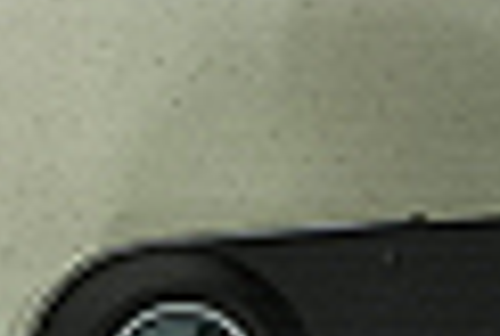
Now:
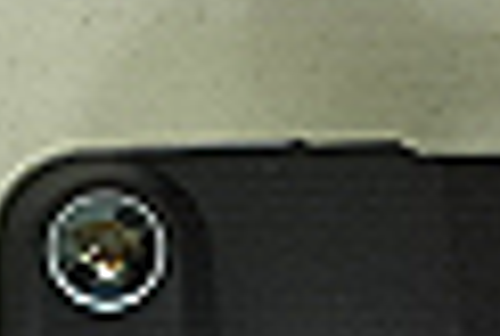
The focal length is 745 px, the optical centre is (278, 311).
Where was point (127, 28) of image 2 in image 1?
[169, 75]
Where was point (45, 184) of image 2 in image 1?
[94, 289]
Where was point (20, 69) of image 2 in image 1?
[49, 126]
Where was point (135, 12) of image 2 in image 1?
[178, 56]
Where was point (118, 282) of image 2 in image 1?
out of view
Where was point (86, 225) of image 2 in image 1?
out of view
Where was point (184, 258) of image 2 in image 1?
out of view
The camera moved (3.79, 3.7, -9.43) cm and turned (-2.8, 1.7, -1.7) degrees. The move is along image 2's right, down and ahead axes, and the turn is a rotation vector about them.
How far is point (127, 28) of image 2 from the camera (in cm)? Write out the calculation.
Match in image 1: (169, 75)
Lens distortion: small
Without the rotation = (169, 75) rotated by (2.8, -1.7, 1.7) degrees = (152, 29)
Parallax in x = 152 - 127 = 25 px
Pixels from centre = 152 - 278 = -126 px
Depth = (focal length * move right - pixels from centre * move ahead) / parallax = (745 * 3.79 - (-126) * (-9.43)) / 25 = (2823.55 - 1188.18) / 25 = 1635.37 / 25 = 65.4 cm
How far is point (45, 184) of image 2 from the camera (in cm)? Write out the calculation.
Match in image 1: (94, 289)
Lens distortion: small
Without the rotation = (94, 289) rotated by (2.8, -1.7, 1.7) degrees = (71, 246)
Parallax in y = 246 - 184 = 62 px
Pixels from centre = 246 - 311 = -65 px
Depth = (focal length * move down - pixels from centre * move ahead) / parallax = (745 * 3.7 - (-65) * (-9.43)) / 62 = (2756.5 - 612.95) / 62 = 2143.55 / 62 = 34.6 cm
